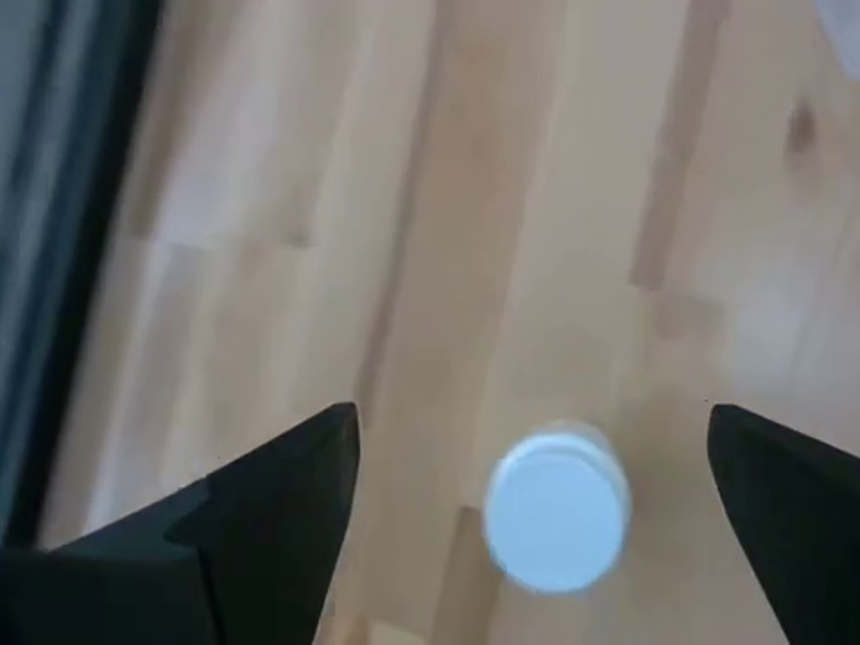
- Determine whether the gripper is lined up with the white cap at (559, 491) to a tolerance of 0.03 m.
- no
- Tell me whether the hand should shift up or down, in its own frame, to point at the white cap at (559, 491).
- down
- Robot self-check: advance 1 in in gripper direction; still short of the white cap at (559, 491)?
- yes
